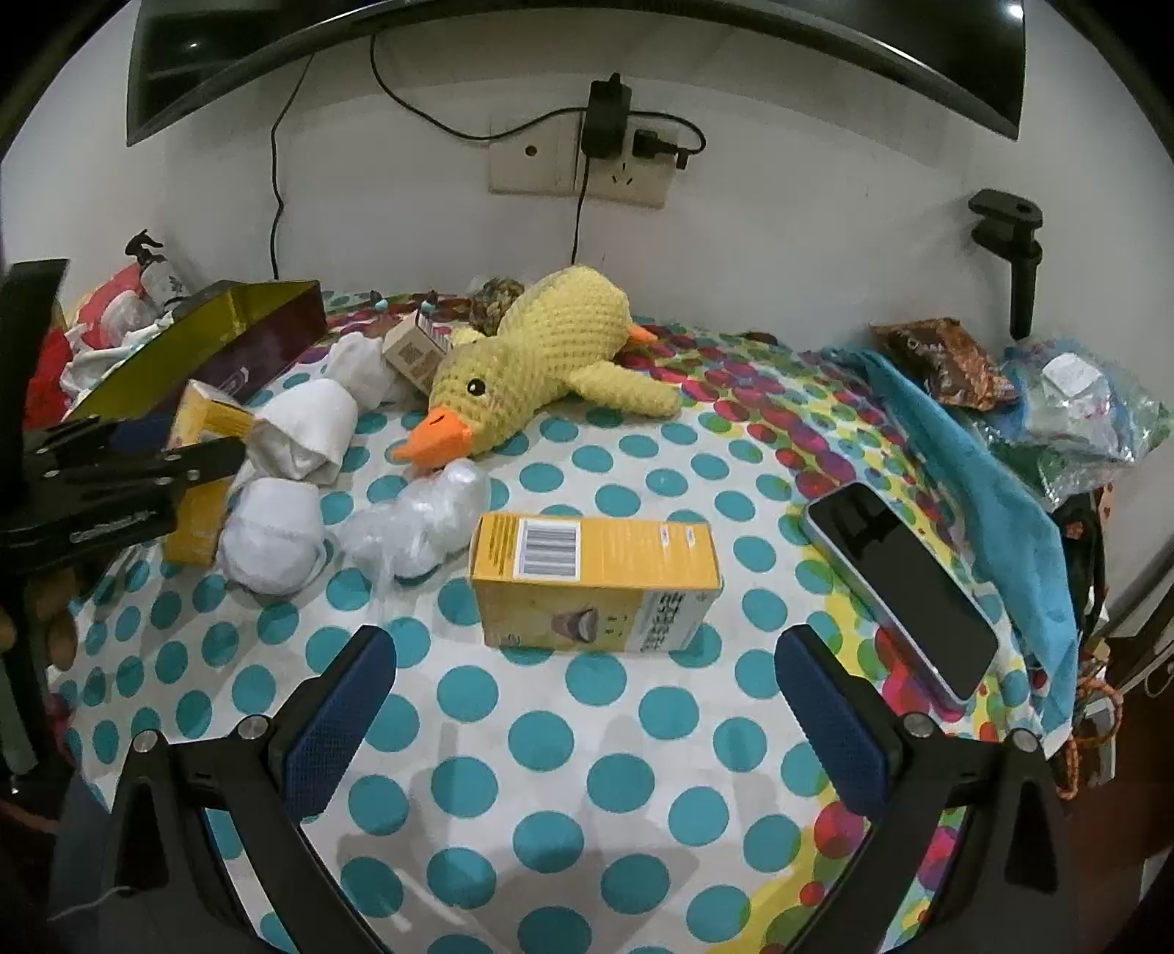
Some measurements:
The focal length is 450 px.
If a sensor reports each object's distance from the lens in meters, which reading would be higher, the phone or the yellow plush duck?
the yellow plush duck
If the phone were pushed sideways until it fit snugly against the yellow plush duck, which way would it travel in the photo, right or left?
left
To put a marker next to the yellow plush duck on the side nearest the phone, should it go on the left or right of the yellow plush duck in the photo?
right
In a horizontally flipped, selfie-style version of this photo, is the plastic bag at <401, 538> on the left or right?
right
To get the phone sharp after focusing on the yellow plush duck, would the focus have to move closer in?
yes
